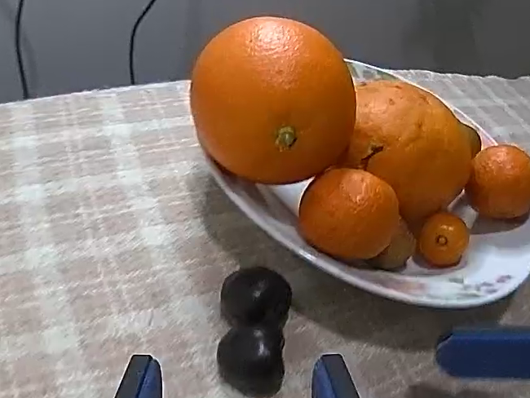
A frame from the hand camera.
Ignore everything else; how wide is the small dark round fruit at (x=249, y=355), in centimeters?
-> 2.2 centimeters
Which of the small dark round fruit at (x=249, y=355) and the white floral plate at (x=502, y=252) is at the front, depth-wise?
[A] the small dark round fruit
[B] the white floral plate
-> [A] the small dark round fruit
